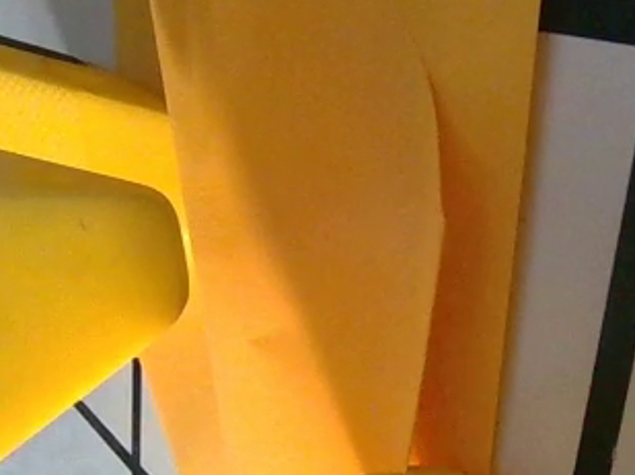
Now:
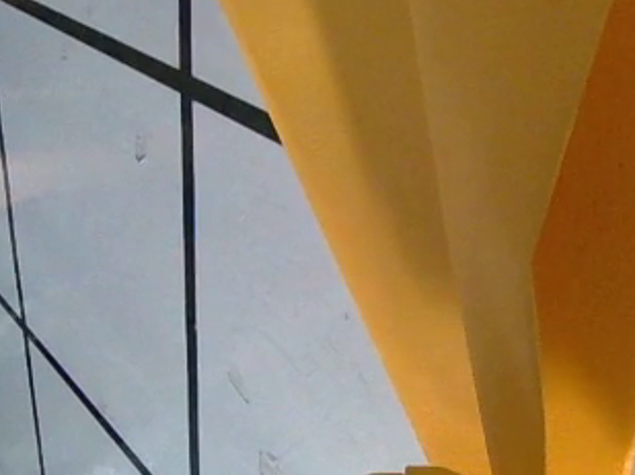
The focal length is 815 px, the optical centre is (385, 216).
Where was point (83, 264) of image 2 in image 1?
out of view
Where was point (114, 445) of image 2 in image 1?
out of view
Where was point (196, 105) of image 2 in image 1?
out of view
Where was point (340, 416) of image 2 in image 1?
out of view
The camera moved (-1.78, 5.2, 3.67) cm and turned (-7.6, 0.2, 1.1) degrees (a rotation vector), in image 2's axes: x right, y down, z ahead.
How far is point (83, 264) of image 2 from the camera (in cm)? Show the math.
Same point in image 1: out of view, so can't triangulate
Depth by eye ≈ 19.0 cm
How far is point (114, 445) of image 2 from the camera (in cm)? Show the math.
Same point in image 1: out of view, so can't triangulate
Depth by eye ≈ 20.3 cm
